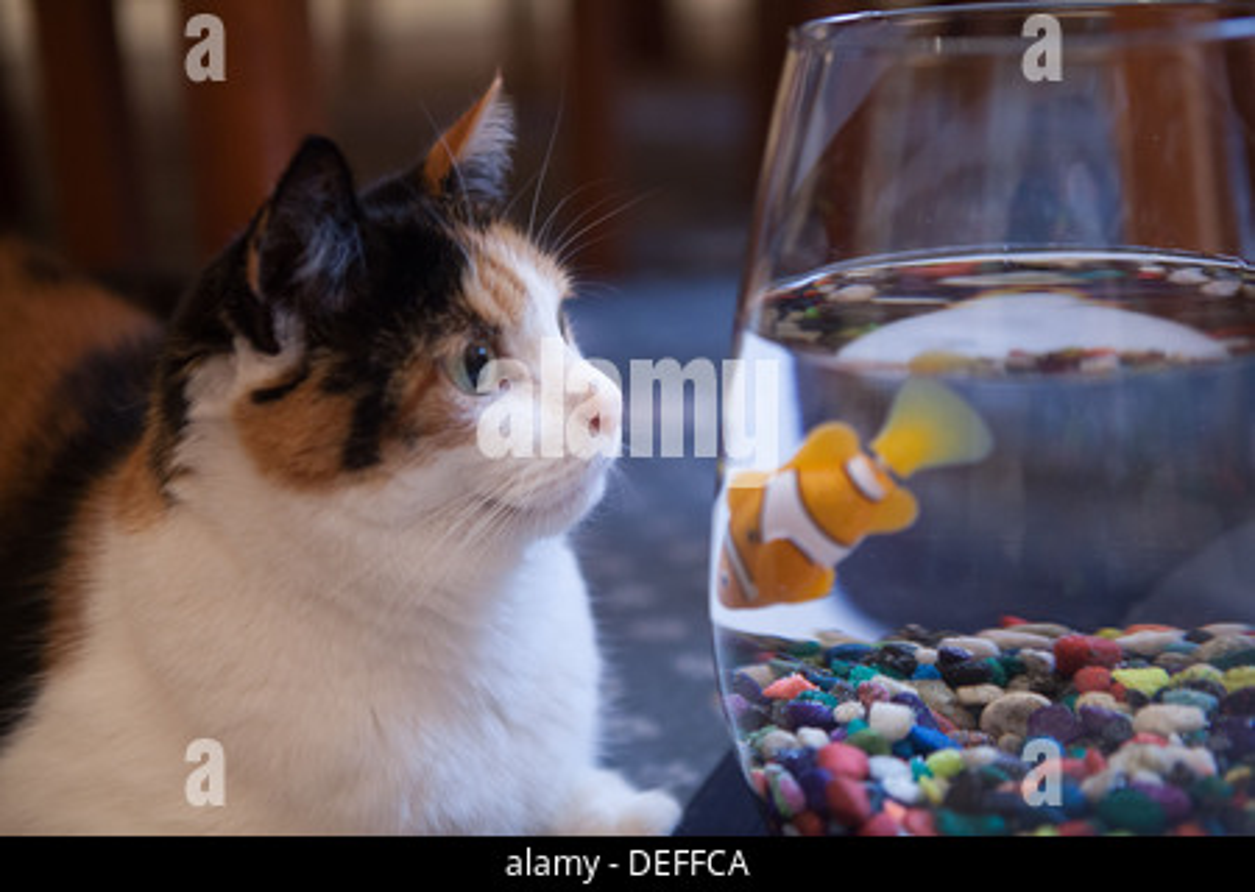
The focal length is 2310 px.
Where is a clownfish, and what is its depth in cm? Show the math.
Position in the image: (838, 497)
Endpoints: (718, 586), (966, 405)
Apparent size = √((966 - 718)² + (586 - 405)²) = 307 px
Real size ≈ 7.4 cm
Depth = focal length · real size / apparent size = 2310 · 7.4 / 307 = 55.7 cm
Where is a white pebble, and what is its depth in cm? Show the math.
Position in the image: (1169, 717)
Endpoints: (1133, 720), (1206, 717)
Apparent size = √((1206 - 1133)² + (720 - 717)²) = 73 px
Real size ≈ 1.7 cm
Depth = focal length · real size / apparent size = 2310 · 1.7 / 73 = 53.8 cm
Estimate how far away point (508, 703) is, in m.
0.606
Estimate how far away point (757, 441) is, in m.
0.563
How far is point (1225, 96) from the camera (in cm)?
54.5
